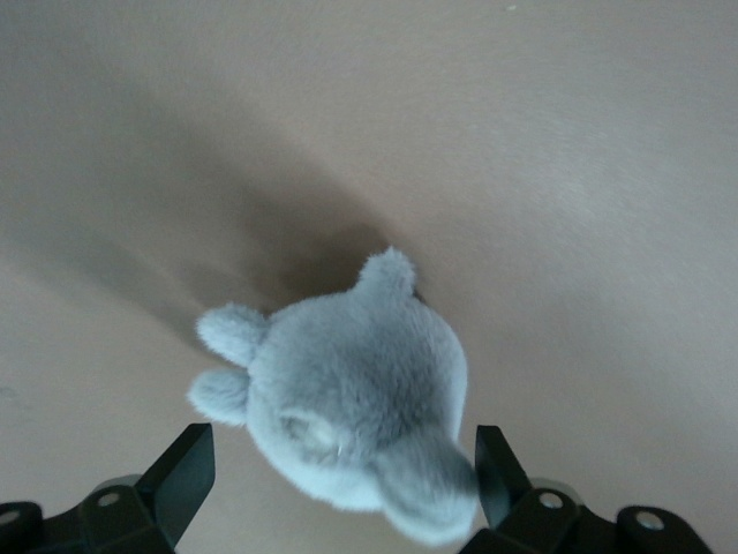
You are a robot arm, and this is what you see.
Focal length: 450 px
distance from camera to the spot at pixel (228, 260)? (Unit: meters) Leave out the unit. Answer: 0.191
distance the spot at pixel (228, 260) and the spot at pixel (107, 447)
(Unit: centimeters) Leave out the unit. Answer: 13.5
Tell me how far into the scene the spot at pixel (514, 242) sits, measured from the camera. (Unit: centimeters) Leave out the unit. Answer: 19.0
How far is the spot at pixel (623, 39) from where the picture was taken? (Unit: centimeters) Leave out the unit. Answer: 15.7
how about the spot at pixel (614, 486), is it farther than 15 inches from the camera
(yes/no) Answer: No.
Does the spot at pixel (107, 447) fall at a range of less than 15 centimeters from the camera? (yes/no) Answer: No.
